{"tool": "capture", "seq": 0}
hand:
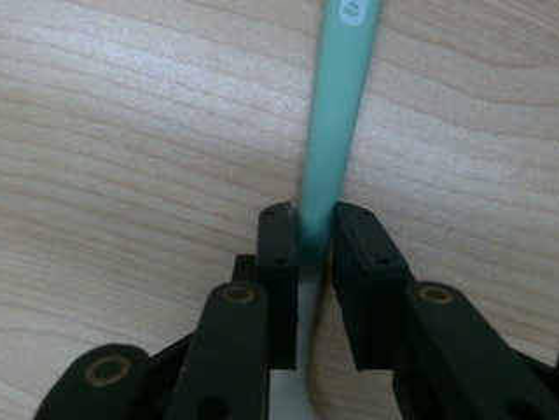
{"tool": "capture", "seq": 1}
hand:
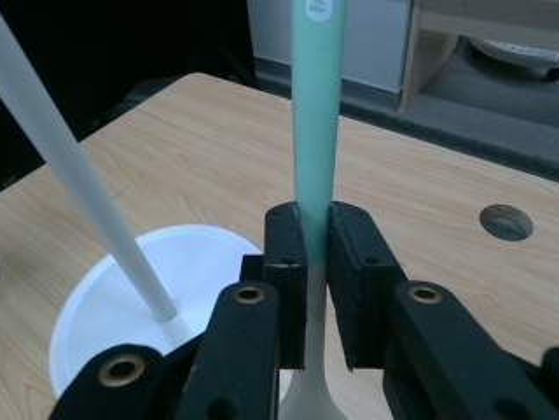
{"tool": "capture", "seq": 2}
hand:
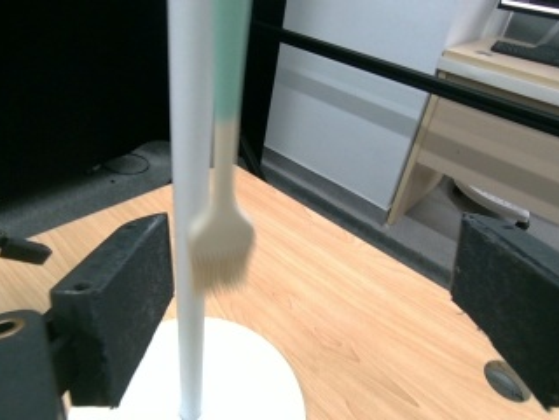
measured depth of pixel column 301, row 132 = 183.4 centimetres.
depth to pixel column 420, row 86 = 107.2 centimetres.
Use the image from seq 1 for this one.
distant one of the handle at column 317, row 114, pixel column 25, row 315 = Pixel column 25, row 315.
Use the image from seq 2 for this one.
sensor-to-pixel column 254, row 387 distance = 36.4 centimetres.
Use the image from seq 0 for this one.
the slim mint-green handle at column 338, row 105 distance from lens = 8.4 centimetres.
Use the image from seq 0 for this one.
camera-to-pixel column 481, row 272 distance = 11.3 centimetres.
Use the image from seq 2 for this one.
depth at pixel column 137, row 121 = 163.7 centimetres.
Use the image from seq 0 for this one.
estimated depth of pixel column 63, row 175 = 11.1 centimetres.
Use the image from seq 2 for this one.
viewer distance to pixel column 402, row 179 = 161.0 centimetres.
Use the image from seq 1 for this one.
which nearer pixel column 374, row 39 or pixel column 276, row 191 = Pixel column 276, row 191.
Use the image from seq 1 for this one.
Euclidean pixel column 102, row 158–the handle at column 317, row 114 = 51.4 centimetres.
